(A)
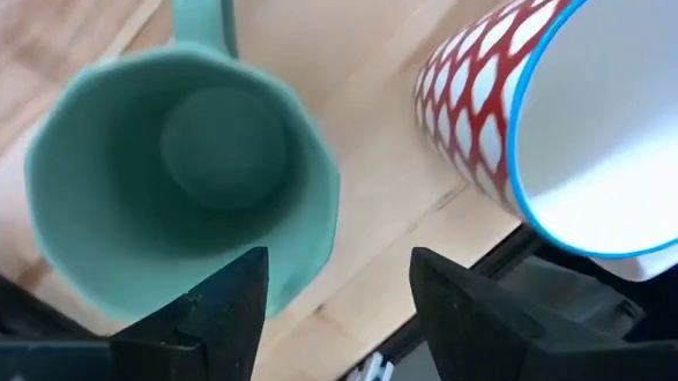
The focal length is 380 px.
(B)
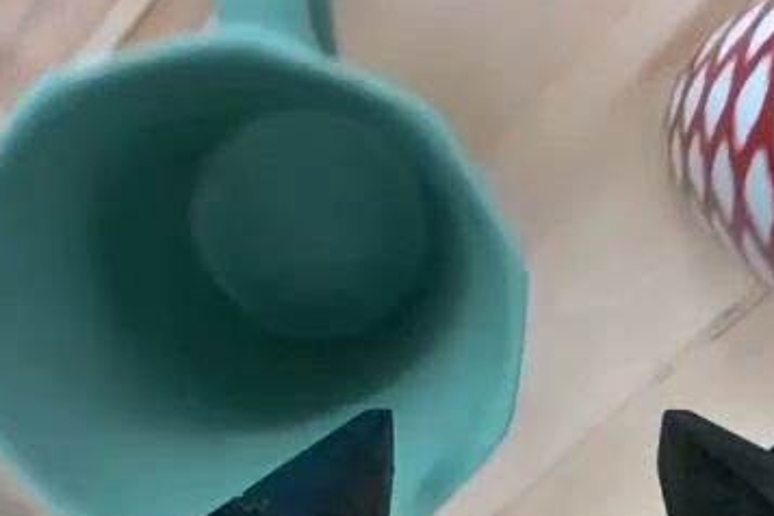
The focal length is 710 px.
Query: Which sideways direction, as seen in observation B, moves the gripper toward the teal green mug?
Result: Left
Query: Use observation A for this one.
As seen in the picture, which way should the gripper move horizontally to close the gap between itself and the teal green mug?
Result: Left
